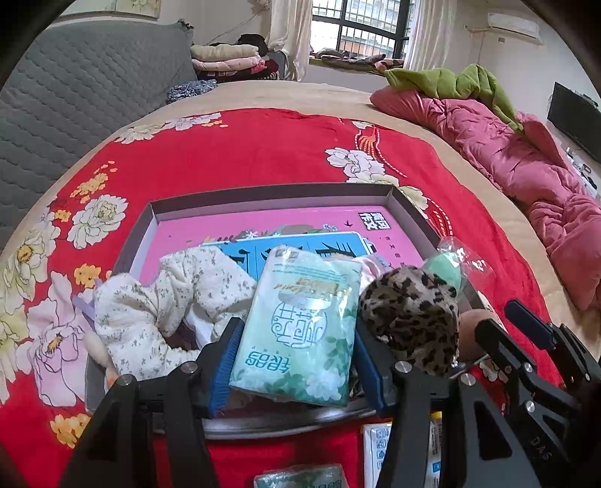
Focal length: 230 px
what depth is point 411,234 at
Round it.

about 0.24 m

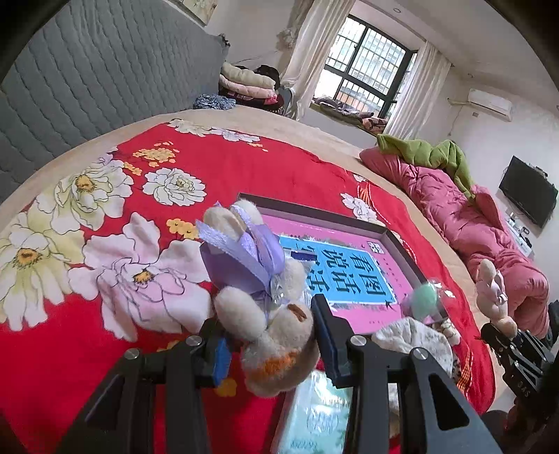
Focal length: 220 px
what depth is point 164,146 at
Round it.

about 0.39 m

